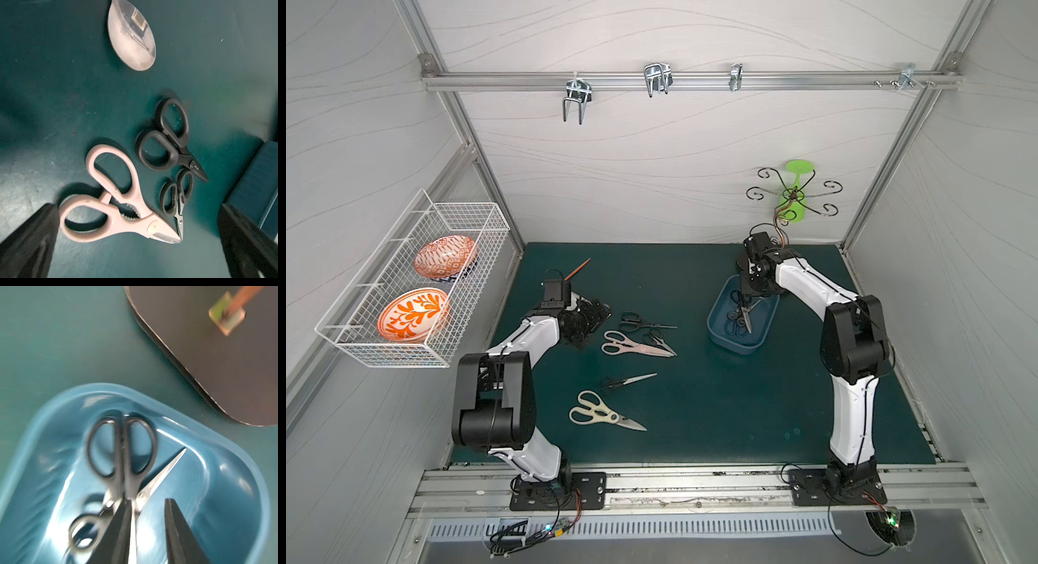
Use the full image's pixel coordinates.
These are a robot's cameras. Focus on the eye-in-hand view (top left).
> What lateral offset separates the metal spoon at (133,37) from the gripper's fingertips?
Best guess: 5mm left.
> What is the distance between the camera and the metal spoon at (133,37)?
Its depth is about 128mm.
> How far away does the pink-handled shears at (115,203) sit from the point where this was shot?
Roughly 172mm from the viewpoint.
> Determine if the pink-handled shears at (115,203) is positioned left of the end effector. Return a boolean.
true
